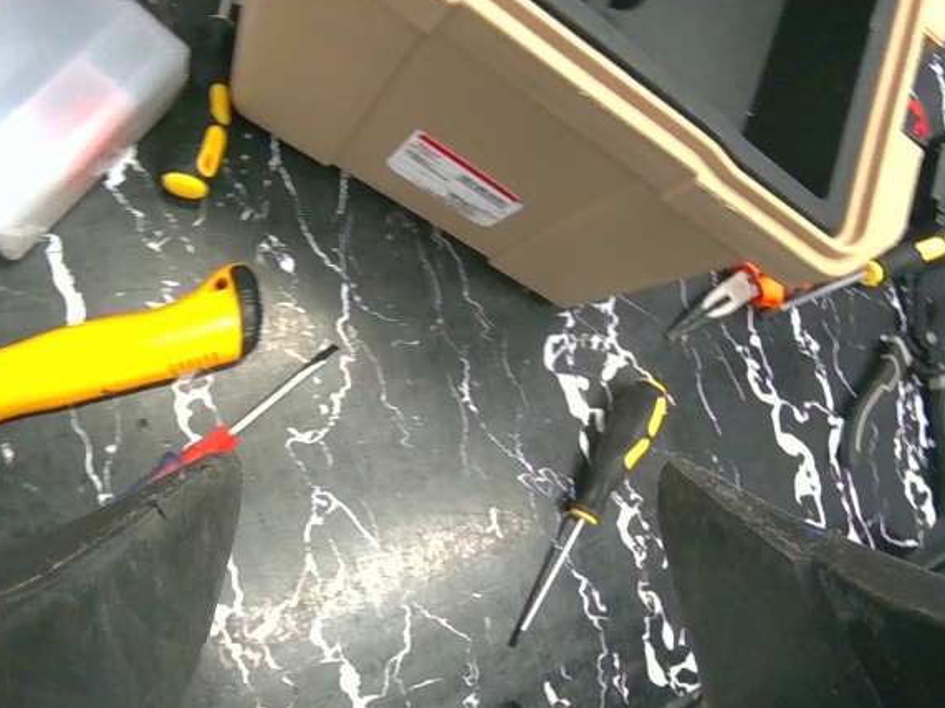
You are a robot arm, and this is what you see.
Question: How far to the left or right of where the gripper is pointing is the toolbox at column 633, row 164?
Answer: 6 cm right

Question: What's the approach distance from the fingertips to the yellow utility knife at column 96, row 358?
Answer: 11 cm

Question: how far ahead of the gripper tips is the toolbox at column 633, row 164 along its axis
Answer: 11 cm

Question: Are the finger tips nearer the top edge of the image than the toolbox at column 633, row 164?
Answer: no

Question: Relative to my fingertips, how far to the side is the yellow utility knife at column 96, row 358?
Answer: 14 cm left

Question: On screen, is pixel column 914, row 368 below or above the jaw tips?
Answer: above

